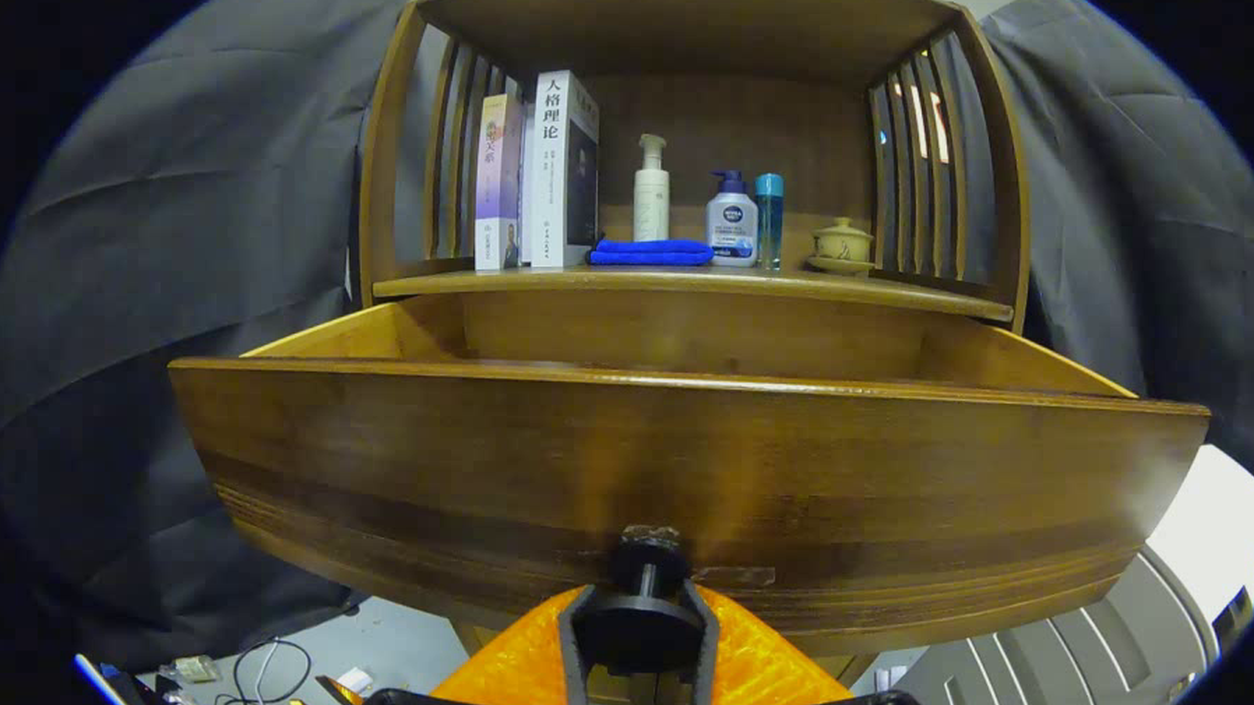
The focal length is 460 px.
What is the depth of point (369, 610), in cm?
80.8
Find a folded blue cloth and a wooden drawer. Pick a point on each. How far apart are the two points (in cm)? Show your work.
Folded blue cloth: at (651, 251), depth: about 46.2 cm
Wooden drawer: at (683, 465), depth: about 13.3 cm
Offset across the image: about 21.5 cm
Depth offset = 46.2 - 13.3 = 32.9 cm
Total distance = sqrt(offset across the image^2 + depth offset^2) = sqrt(21.5^2 + 32.9^2) = 39.3 cm
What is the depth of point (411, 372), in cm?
12.9
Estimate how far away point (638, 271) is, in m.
0.327
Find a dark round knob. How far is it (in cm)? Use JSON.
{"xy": [645, 617], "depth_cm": 10.8}
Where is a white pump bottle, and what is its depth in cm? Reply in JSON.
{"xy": [651, 190], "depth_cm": 49.1}
